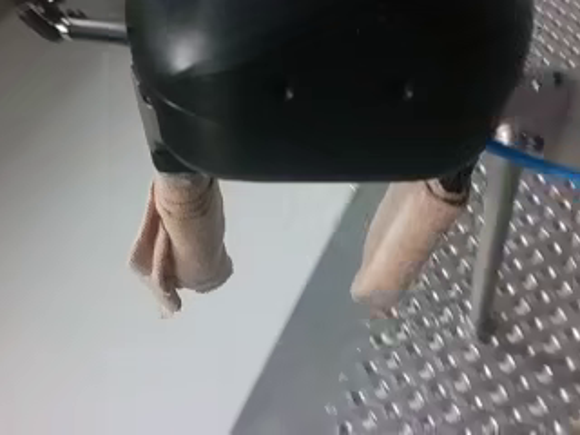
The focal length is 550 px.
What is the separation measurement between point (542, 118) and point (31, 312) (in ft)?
3.29

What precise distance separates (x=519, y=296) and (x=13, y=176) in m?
1.46

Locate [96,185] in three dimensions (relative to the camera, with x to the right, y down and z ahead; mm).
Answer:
(-484, -80, 1366)

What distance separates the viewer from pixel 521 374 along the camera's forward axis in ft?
1.03

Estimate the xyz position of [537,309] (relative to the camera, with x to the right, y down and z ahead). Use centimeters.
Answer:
(14.9, 5.5, 33.8)

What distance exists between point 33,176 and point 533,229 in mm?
1381

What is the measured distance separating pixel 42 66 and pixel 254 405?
1870 millimetres

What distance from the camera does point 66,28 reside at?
0.75m

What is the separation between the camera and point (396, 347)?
33.7cm

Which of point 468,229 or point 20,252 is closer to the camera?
point 468,229

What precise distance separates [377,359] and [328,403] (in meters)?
0.04

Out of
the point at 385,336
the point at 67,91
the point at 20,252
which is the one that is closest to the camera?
the point at 385,336

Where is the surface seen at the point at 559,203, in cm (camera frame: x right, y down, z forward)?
(18.4, -0.9, 38.7)

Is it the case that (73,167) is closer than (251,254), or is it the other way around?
(251,254)

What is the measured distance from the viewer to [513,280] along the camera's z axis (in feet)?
1.16

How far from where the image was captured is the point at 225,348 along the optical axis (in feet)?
1.17

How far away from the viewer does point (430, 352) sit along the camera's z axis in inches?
13.04

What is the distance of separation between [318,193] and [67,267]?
89.9cm

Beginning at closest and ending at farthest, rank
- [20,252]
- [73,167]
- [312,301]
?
[312,301], [20,252], [73,167]

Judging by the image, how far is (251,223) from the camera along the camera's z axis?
0.43 metres

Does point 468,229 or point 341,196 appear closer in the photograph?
point 468,229

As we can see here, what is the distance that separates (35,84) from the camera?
5.926 ft

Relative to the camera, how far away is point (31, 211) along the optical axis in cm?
135.3
